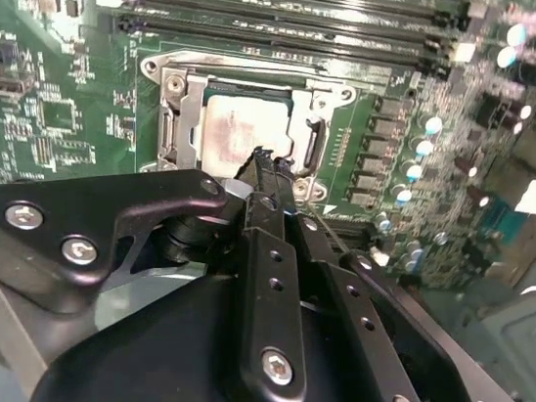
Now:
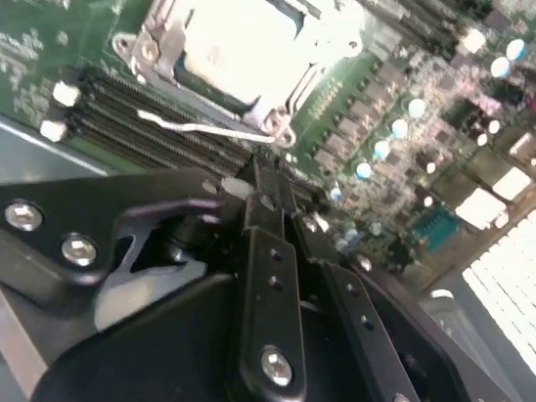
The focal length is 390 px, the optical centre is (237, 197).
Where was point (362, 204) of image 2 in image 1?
[417, 222]
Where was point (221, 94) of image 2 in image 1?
hidden
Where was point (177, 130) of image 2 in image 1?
hidden
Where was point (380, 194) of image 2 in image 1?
[432, 207]
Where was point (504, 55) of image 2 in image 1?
[506, 44]
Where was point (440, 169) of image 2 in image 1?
[486, 164]
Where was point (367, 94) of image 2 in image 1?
[378, 132]
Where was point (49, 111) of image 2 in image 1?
hidden
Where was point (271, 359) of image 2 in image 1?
on the gripper
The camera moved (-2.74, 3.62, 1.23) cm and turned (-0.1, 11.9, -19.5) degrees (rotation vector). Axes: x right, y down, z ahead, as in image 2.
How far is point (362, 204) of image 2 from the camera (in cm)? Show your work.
Same point in image 1: (417, 222)
Lens distortion: small
Without the rotation = (417, 222) rotated by (0.1, -11.9, 19.5) degrees = (311, 261)
Parallax in y = 261 - 204 = 57 px
Pixels from centre = 261 - 197 = 64 px
Depth = (focal length · move down - pixels from centre · move ahead) / parallax = (390 · 3.62 - 64 · 1.23) / 57 = (1411.8 - 78.72) / 57 = 1333.08 / 57 = 23.4 cm
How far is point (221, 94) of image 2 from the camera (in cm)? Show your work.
Same point in image 1: hidden, so can't triangulate
Depth by eye ≈ 19.3 cm
